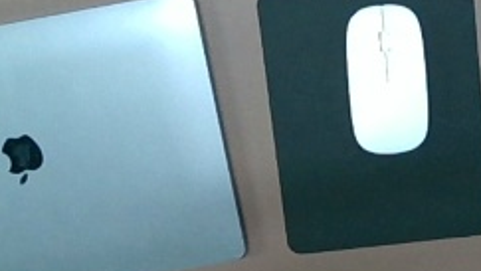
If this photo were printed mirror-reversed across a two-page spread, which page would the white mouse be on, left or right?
left
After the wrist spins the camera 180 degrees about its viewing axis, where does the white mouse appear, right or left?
left
